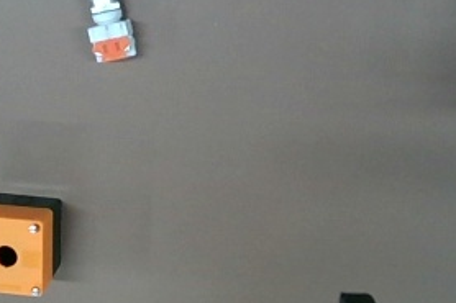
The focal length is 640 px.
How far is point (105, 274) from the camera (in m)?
0.663
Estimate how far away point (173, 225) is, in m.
0.646
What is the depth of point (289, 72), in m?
0.607
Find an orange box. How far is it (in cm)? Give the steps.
Pixel: (13, 244)
Edge pixels: (14, 203), (14, 295)
Apparent size = 295 - 203 = 92 px
Real size ≈ 8.7 cm
Depth = focal length * real size / apparent size = 640 * 8.7 / 92 = 60.5 cm
